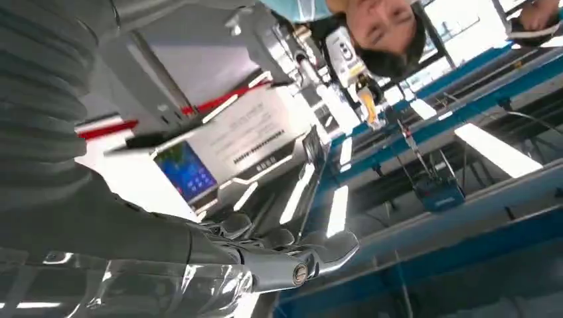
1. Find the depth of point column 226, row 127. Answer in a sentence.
The camera's distance to point column 226, row 127 comes out to 8.00 metres.
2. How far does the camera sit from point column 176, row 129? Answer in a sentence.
The camera is separated from point column 176, row 129 by 1.37 metres.
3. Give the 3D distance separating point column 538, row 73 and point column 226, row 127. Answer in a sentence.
The estimated distance from point column 226, row 127 to point column 538, row 73 is 6.52 metres.
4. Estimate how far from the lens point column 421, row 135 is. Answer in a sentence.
In this image, the depth of point column 421, row 135 is roughly 4.57 metres.
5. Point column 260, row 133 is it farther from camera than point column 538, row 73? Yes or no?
yes
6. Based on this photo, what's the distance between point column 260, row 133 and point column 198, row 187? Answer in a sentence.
The segment joining point column 260, row 133 and point column 198, row 187 has a length of 2.63 metres.
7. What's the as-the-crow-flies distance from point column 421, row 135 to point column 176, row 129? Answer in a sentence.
Measured in 3D, the distance from point column 421, row 135 to point column 176, row 129 is 4.21 metres.
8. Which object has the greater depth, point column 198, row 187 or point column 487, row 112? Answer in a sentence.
Depth comparison of point column 198, row 187 and point column 487, row 112: the farther is point column 198, row 187.
